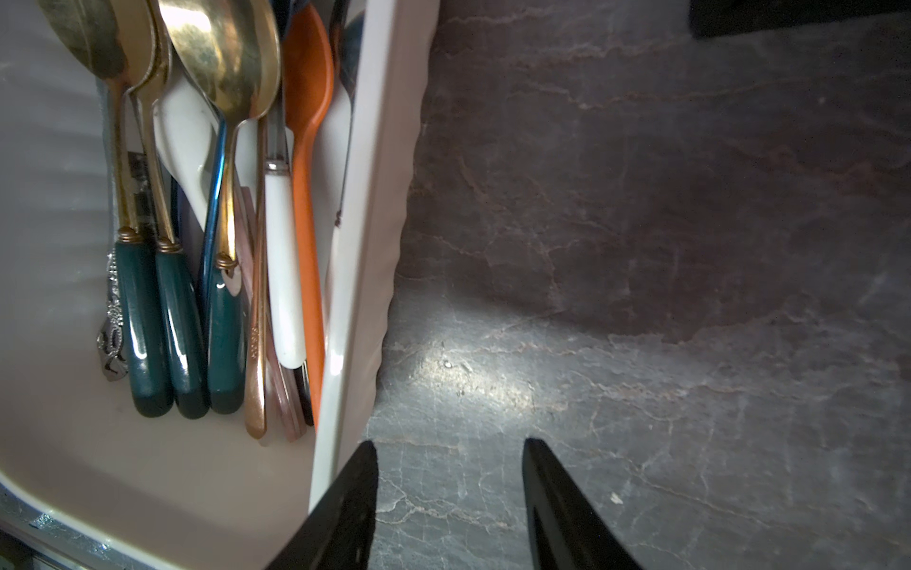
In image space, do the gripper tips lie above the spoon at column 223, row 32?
no
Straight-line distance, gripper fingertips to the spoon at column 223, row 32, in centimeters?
14.5 cm
